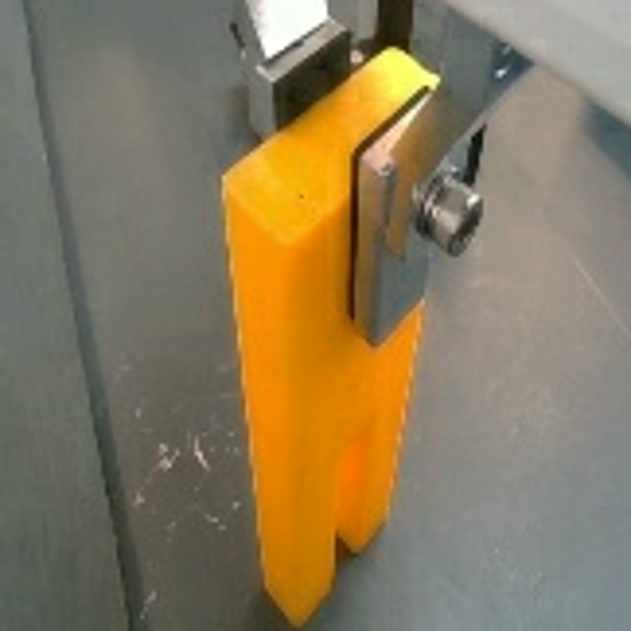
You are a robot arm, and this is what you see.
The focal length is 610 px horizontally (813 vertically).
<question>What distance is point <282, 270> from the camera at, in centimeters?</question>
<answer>Around 12.9cm.</answer>
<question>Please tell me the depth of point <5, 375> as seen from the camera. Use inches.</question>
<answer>It's roughly 9.4in from the lens.</answer>
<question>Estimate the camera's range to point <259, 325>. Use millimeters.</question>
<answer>The depth is 144mm.</answer>
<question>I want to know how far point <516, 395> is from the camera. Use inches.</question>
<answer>10.9in or so.</answer>
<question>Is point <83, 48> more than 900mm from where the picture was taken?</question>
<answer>No.</answer>
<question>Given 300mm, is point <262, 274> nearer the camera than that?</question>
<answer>Yes.</answer>
